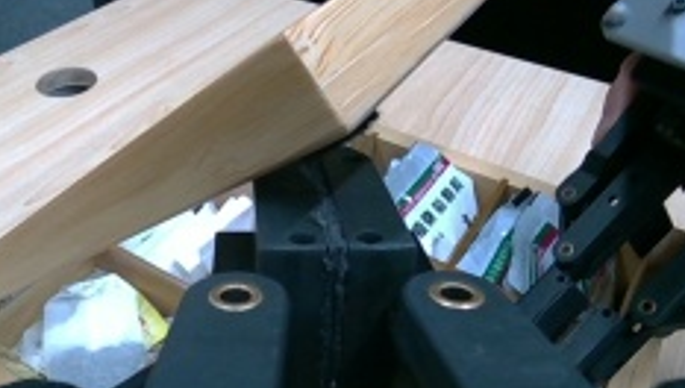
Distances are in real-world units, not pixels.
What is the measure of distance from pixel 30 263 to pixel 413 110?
386 millimetres

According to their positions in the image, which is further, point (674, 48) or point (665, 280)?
point (665, 280)

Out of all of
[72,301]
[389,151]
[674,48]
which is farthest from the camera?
[389,151]

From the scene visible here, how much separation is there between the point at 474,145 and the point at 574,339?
0.858ft

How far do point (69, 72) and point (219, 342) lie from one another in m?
0.51

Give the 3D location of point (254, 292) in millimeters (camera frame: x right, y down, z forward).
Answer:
(-11, 12, 78)

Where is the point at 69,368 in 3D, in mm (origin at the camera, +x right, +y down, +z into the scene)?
(-102, 66, 227)

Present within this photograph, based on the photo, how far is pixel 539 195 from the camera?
0.31 metres

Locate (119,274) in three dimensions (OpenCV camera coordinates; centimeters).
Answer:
(-9.4, 3.4, 25.9)

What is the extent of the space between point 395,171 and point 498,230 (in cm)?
5.3

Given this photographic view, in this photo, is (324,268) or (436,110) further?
(436,110)

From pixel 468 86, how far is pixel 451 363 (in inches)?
19.27

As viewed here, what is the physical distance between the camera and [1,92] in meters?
0.48

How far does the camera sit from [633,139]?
9.47 inches

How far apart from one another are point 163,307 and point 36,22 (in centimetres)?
216.2

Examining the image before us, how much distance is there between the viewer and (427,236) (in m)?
0.29

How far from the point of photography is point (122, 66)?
0.53m

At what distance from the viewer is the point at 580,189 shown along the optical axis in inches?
9.68

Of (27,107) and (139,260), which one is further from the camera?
(27,107)

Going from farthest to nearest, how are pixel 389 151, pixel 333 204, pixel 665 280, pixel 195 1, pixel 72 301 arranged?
pixel 195 1, pixel 389 151, pixel 72 301, pixel 665 280, pixel 333 204

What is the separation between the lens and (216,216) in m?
0.30

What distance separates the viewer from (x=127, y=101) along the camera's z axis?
0.49 meters

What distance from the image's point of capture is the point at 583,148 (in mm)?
479
